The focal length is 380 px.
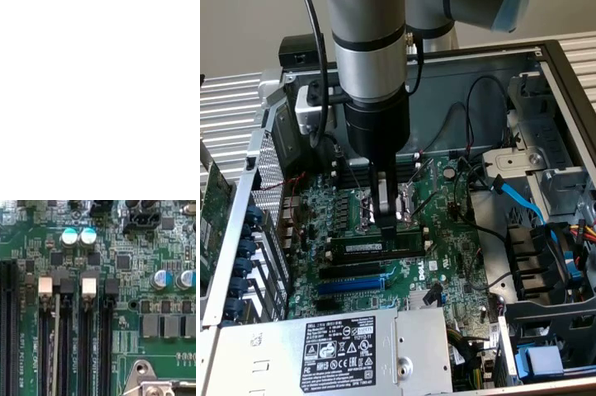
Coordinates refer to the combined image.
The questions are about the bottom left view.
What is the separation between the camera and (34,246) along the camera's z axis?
0.20m

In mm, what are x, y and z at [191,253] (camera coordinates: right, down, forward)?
(46, -21, 210)

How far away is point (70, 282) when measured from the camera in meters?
0.18

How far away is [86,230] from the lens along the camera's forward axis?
195mm

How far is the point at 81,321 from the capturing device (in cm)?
19.6

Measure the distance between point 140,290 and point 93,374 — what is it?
0.159ft

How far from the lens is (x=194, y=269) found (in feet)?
0.69

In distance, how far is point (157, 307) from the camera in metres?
0.20

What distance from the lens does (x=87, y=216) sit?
0.20 meters

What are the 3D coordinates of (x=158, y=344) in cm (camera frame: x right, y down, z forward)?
(3.0, 2.4, 20.3)

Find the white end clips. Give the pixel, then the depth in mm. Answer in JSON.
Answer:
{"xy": [46, 284], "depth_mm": 179}

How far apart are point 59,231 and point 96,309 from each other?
44 mm

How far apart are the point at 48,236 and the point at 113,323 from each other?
0.06 meters

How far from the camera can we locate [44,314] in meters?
0.19

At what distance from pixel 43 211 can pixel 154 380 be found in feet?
0.34
